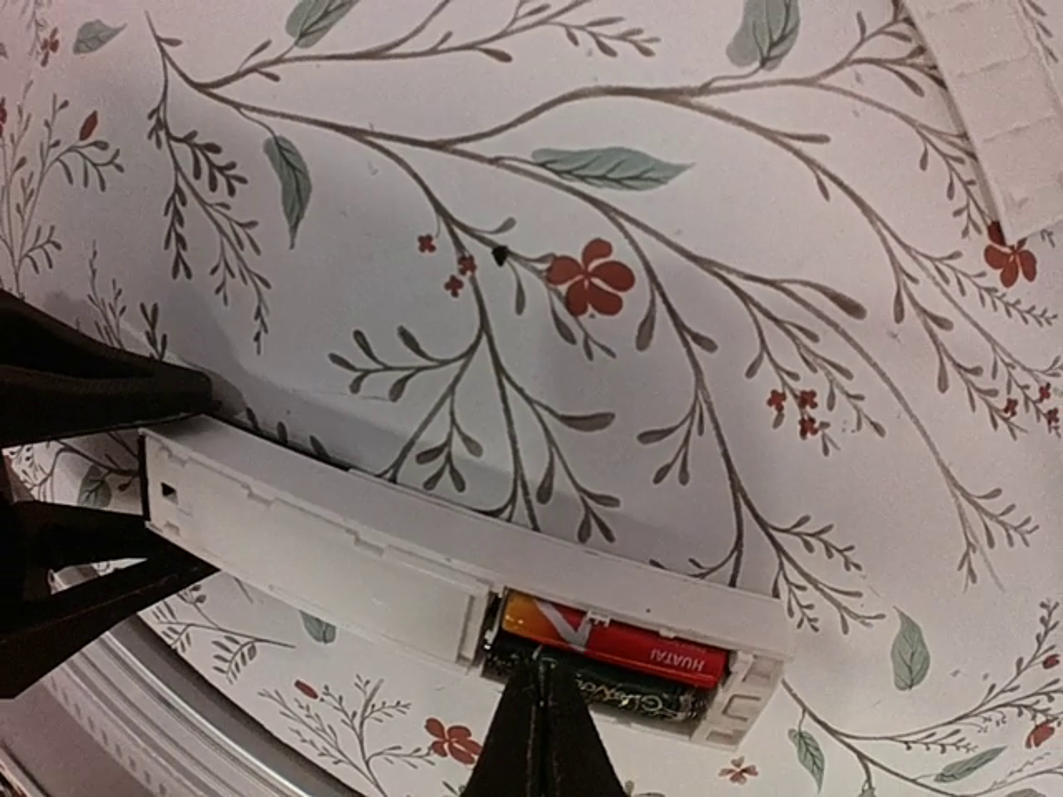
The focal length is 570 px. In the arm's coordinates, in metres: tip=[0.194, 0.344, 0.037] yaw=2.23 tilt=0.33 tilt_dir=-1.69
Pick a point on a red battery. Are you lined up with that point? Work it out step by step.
Red battery: pixel (552, 623)
Where the gripper would land: (571, 600)
Gap right in the image ≈ 0.001 m
Gap up in the image ≈ 0.009 m (measured parallel to the ground, though from here the point appears below the landing spot)
Image right, in the arm's axes = (cos(yaw), sin(yaw)) = (cos(2.23), sin(2.23)) = (-0.612, 0.790)
Image up, in the arm's axes = (-sin(yaw), cos(yaw)) = (-0.790, -0.612)
Move = gap right * image right + gap up * image up = 0.001 * (-0.612, 0.790) + 0.009 * (-0.790, -0.612) = (-0.008, -0.005) m
Goal = tip + move = (0.194, 0.344) + (-0.008, -0.005) = (0.186, 0.339) m
Distance to move = sqrt((-0.008)^2 + (-0.005)^2) = 0.009 m
Lined up (within 0.02 m)? 0.009 < 0.02, so yes
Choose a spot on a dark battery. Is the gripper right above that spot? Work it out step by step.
Dark battery: pixel (648, 696)
Where the gripper would land: (571, 600)
Gap right in the image ≈ 0.019 m
Gap up in the image ≈ -0.006 m
Image right, in the arm's axes = (cos(yaw), sin(yaw)) = (cos(2.23), sin(2.23)) = (-0.612, 0.790)
Image up, in the arm's axes = (-sin(yaw), cos(yaw)) = (-0.790, -0.612)
Move = gap right * image right + gap up * image up = 0.019 * (-0.612, 0.790) + (-0.006) * (-0.790, -0.612) = (-0.007, 0.019) m
Goal = tip + move = (0.194, 0.344) + (-0.007, 0.019) = (0.187, 0.363) m
Distance to move = sqrt((-0.007)^2 + 0.019^2) = 0.02025 m
Lined up (within 0.02 m)? 0.02025 >= 0.02, so no
